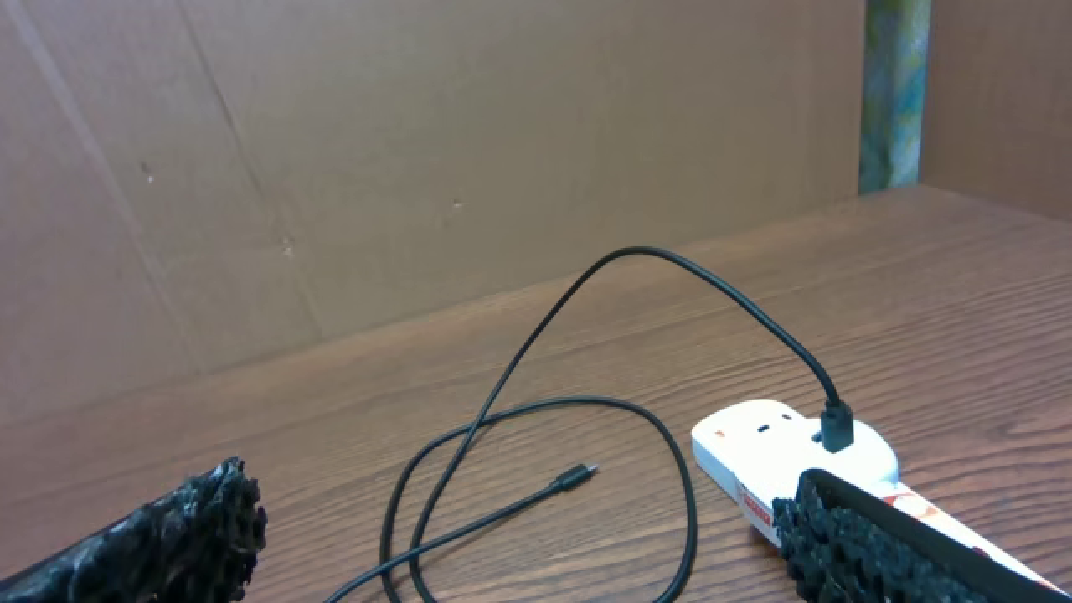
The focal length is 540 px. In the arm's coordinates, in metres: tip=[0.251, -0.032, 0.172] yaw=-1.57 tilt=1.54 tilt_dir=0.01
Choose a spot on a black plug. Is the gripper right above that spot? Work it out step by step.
Black plug: at (834, 419)
Where the gripper would land: below the picture
Gap right in the picture: about 0.120 m
Gap up in the picture: about 0.139 m
Picture right, in the arm's axes = (cos(yaw), sin(yaw)) = (cos(-1.57), sin(-1.57)) = (0.001, -1.000)
Picture up, in the arm's axes = (-sin(yaw), cos(yaw)) = (1.000, 0.001)
Move = gap right * picture right + gap up * picture up = 0.120 * (0.001, -1.000) + 0.139 * (1.000, 0.001) = (0.139, -0.120) m
New position = tip + move = (0.251, -0.032) + (0.139, -0.120) = (0.390, -0.152) m
Length of the move = sqrt(0.139^2 + (-0.120)^2) = 0.184 m
Lined up (within 0.02 m)? 0.184 >= 0.02, so no
